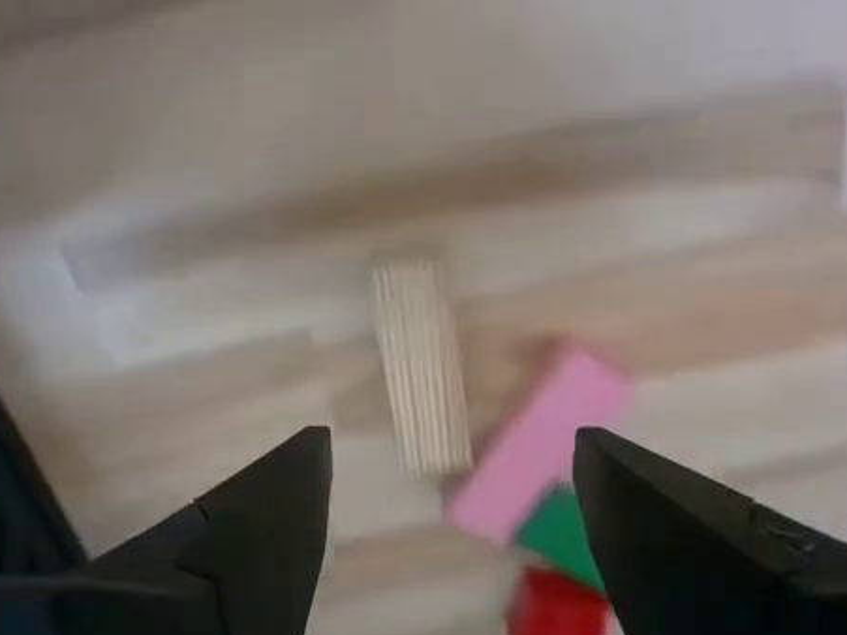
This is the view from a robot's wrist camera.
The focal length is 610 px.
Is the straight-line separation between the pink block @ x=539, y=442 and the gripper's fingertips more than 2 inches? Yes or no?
yes
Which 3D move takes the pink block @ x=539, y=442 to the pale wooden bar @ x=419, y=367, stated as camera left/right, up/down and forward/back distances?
left 1.6 inches, then up 1.0 inches, then back 0.2 inches
